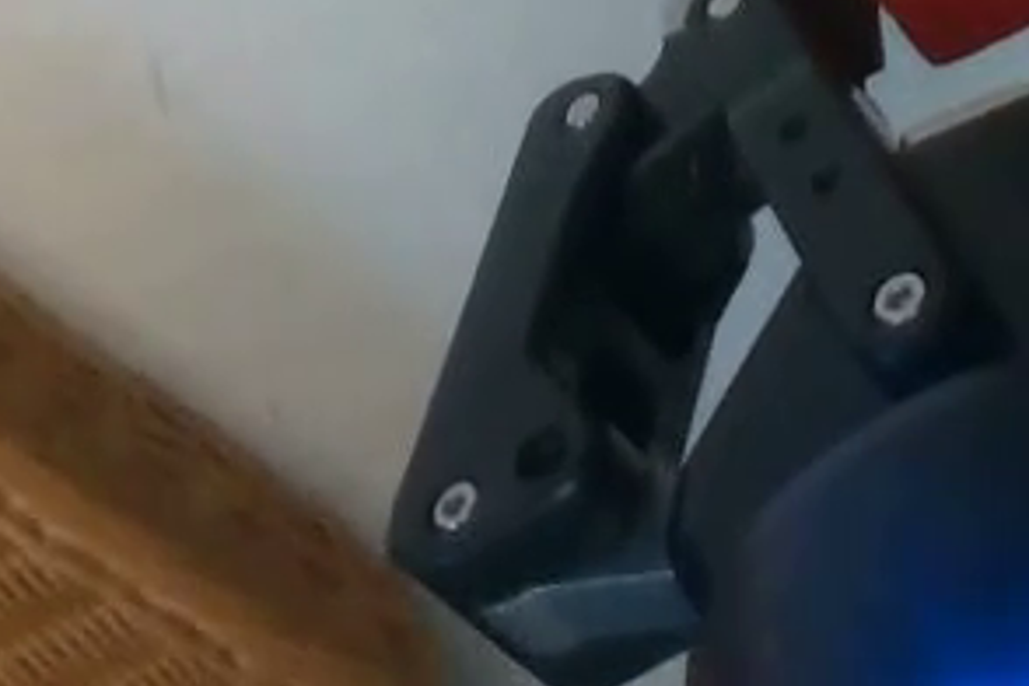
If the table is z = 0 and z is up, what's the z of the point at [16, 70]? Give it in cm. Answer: 0.0
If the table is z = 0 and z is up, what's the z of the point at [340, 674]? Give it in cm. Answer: 5.9
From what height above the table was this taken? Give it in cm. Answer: 33.6
